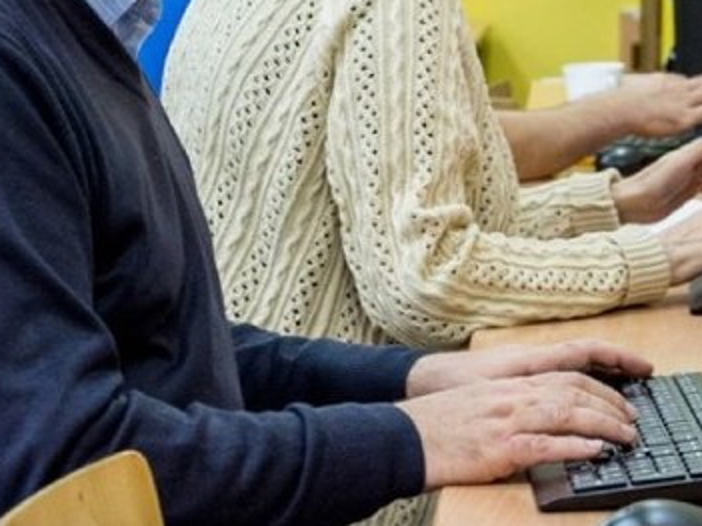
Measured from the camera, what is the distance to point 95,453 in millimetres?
1379

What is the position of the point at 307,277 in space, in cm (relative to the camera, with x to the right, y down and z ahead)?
(-4, 1, 206)

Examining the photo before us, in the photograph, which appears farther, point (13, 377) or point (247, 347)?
point (247, 347)

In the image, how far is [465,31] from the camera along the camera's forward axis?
2069 mm

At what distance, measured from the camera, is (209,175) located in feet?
6.96

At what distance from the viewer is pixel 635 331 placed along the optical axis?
2.11m

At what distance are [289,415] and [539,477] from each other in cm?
19

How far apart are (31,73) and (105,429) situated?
232mm

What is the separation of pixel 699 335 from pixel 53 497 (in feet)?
3.31

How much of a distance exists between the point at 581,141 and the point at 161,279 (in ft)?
4.38

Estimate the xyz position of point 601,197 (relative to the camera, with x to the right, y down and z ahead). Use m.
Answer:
(0.27, -0.07, 2.42)

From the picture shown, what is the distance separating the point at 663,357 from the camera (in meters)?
2.00

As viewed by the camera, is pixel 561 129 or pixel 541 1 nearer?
pixel 561 129

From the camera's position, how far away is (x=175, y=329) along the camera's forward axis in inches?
63.2

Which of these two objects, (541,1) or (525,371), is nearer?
(525,371)

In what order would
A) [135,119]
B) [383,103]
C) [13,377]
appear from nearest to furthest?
[13,377], [135,119], [383,103]

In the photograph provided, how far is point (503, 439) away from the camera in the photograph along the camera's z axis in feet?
5.23

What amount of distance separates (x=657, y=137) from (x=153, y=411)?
1530 mm

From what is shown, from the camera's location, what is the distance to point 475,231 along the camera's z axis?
2.02m

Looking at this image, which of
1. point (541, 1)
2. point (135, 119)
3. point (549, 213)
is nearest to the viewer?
point (135, 119)

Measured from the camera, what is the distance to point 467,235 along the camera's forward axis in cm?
201

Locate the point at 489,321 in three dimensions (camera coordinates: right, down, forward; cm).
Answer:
(13, 5, 205)

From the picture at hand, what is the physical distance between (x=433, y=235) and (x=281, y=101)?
193mm
